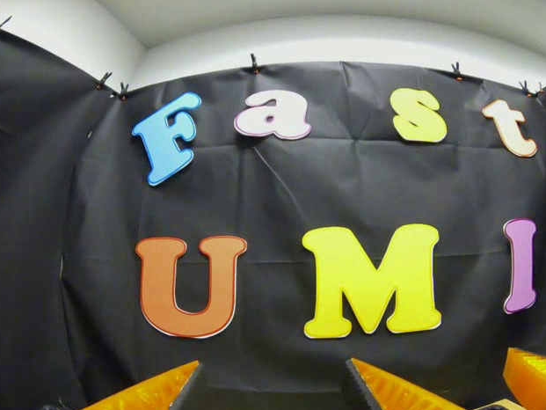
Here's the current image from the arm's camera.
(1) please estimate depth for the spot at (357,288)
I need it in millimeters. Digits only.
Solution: 574
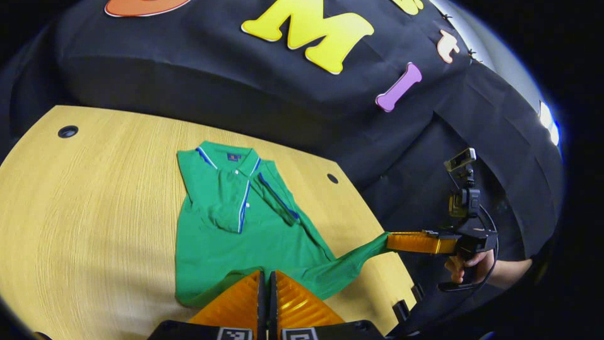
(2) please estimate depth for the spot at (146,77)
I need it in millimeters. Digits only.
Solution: 340
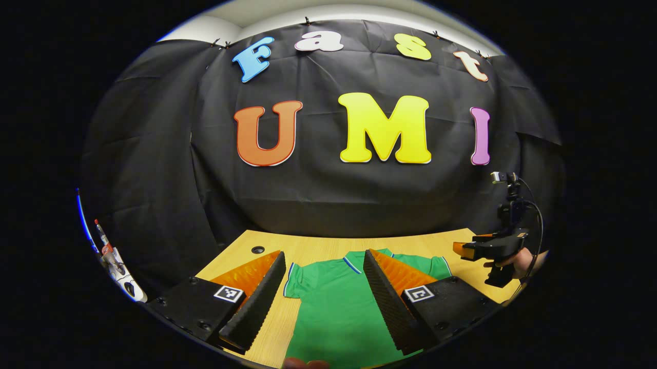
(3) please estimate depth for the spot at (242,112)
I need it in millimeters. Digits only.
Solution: 561
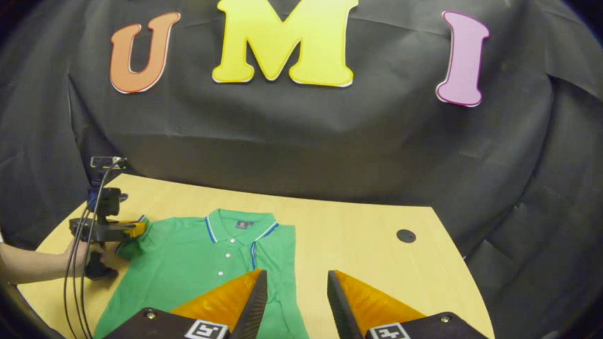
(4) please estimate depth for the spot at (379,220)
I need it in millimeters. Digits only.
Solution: 538
